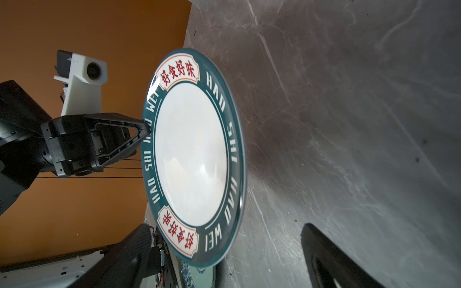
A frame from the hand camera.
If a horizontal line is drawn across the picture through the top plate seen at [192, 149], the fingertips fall below it.
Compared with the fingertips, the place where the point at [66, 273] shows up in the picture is lower.
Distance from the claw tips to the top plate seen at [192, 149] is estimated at 0.082 m.
